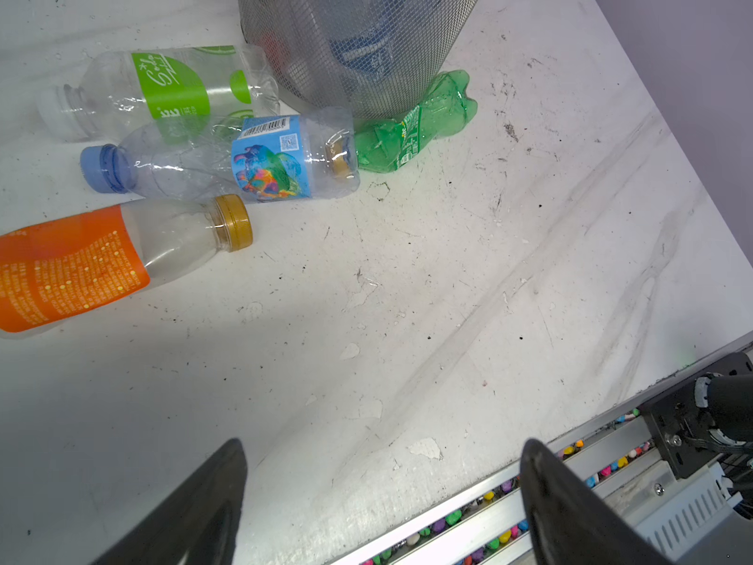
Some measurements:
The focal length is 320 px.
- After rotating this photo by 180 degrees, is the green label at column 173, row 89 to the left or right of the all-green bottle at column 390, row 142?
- right
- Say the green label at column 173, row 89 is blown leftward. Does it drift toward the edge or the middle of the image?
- the edge
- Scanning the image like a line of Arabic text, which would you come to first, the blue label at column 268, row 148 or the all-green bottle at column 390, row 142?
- the all-green bottle
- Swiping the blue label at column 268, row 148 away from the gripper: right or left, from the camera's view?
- left
